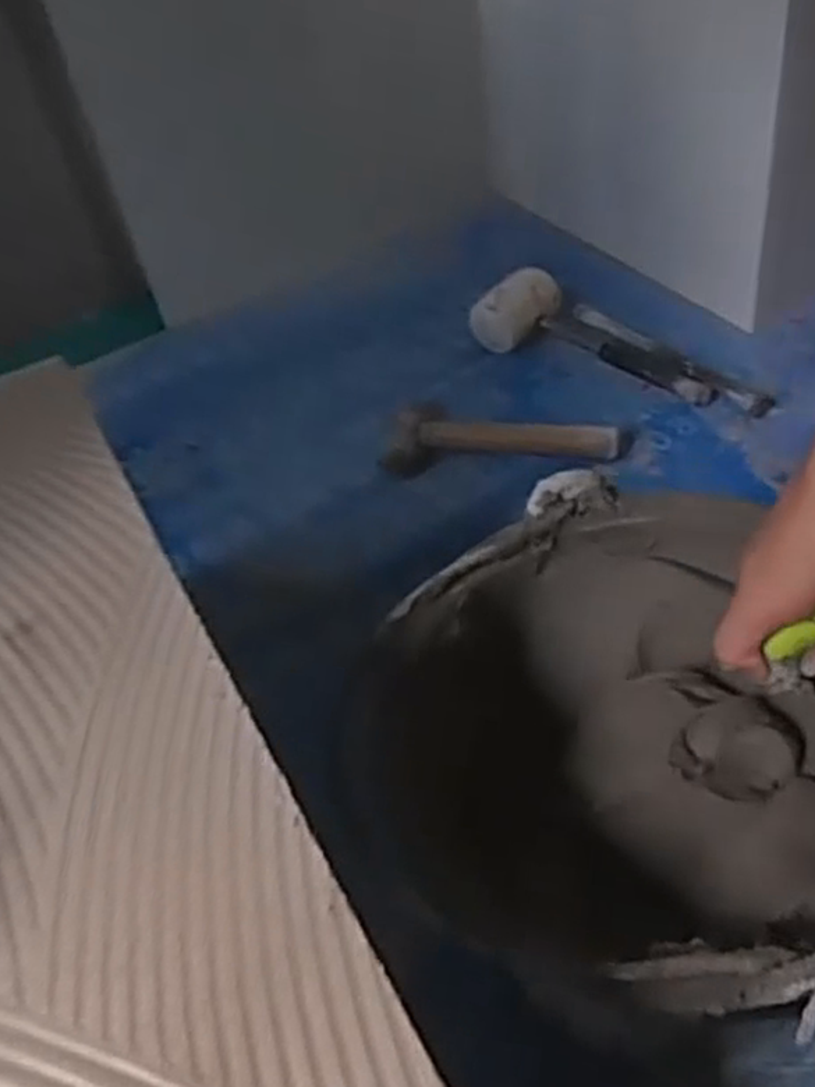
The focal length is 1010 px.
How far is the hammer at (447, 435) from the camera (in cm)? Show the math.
Opposite edges: (384, 450), (628, 435)
True span parallel to the image plane ≈ 26.0 cm
Span in the image = √((628 - 384)² + (450 - 435)²) = 244 px
Distance = focal length × true span / span in the image = 1010 × 26.0 / 244 = 107.6 cm
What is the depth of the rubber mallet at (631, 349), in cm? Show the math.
Opposite edges: (469, 319), (775, 399)
True span parallel to the image plane ≈ 36.1 cm
Span in the image = √((775 - 469)² + (399 - 319)²) = 316 px
Distance = focal length × true span / span in the image = 1010 × 36.1 / 316 = 115.4 cm
